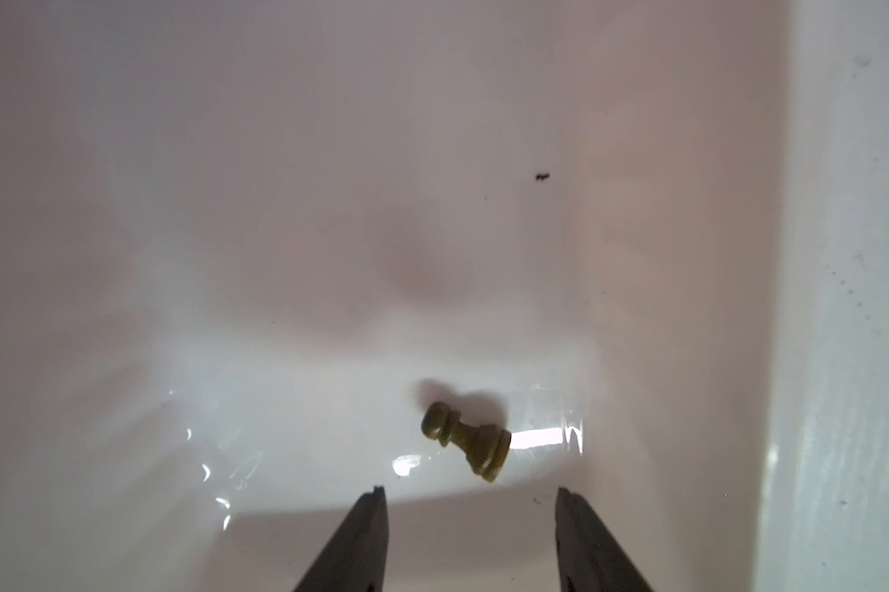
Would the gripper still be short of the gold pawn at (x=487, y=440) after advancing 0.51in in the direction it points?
Yep
